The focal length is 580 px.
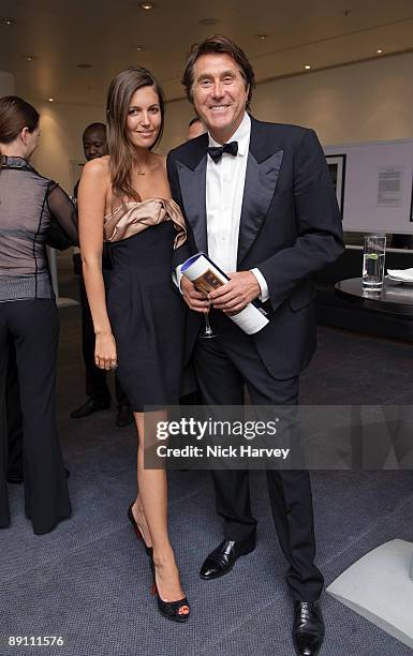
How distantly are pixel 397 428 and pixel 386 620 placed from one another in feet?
5.59

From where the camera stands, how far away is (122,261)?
1.76 metres

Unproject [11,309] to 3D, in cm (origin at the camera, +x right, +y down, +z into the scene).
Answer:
(-73, -7, 219)

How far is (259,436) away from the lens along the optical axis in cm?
177

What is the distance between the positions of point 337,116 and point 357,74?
0.65 meters

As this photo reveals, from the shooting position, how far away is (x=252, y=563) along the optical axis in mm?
2078

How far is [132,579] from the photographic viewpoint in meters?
2.01

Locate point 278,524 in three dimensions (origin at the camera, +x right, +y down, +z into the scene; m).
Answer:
(0.22, 0.59, 1.75)

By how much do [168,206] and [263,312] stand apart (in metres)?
0.43

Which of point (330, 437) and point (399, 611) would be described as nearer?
point (399, 611)

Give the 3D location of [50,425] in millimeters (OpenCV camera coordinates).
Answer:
(-622, 388, 2336)

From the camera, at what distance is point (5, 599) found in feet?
6.27

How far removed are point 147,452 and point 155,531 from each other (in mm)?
256

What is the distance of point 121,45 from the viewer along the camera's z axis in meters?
7.87

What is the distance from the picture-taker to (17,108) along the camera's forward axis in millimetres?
2164

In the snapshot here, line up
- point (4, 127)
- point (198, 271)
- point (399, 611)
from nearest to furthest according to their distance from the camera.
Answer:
point (198, 271)
point (399, 611)
point (4, 127)

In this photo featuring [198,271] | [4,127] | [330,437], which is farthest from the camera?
[330,437]

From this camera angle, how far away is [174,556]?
204cm

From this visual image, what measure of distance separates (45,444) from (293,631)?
1172 mm

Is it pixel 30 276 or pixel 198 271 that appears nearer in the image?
pixel 198 271

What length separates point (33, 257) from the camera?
87.6 inches

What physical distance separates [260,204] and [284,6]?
566cm

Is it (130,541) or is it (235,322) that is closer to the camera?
(235,322)
